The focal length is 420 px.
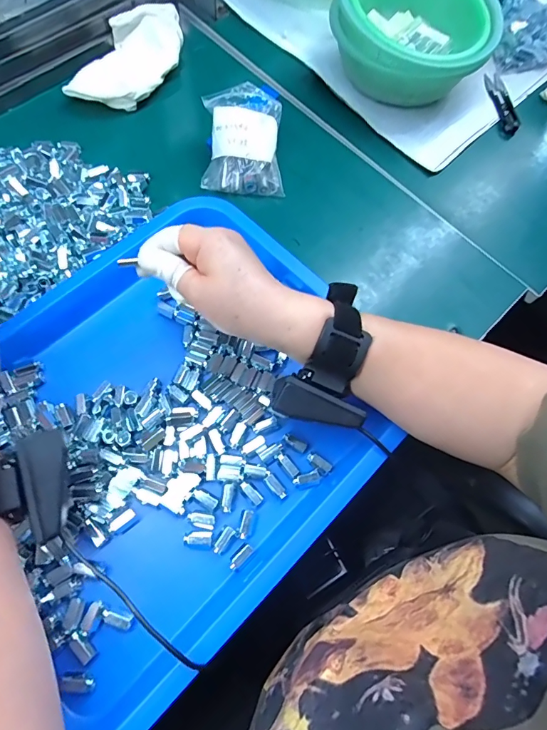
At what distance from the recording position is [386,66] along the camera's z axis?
46.1 centimetres

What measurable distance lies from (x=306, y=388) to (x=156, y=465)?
0.140 meters

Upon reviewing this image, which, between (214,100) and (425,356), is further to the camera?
(214,100)

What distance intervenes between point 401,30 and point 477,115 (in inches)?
5.63

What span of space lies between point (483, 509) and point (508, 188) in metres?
0.393

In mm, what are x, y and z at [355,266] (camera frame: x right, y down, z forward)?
(84, -100, 429)

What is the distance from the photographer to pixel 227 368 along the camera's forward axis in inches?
14.78

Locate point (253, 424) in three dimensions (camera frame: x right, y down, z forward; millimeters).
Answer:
(-17, 51, 357)

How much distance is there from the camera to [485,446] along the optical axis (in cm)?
30.8

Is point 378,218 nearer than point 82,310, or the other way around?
point 82,310

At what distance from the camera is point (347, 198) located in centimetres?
45.8

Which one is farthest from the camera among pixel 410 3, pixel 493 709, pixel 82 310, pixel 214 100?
pixel 410 3

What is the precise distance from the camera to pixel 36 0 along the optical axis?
462mm

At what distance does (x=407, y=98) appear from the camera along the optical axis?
0.495 meters

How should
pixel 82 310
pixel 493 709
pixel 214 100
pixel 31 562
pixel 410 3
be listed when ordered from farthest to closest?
pixel 410 3
pixel 214 100
pixel 82 310
pixel 31 562
pixel 493 709

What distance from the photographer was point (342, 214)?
1.473 ft

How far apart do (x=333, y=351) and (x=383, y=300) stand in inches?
6.28

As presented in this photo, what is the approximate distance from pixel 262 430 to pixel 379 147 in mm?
359

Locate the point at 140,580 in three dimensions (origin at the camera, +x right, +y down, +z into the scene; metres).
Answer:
(-0.100, 0.162, 0.316)

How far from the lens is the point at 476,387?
0.296 m

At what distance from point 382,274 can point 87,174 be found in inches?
12.49

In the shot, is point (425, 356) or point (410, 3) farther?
point (410, 3)

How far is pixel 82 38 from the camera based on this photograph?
19.68 inches
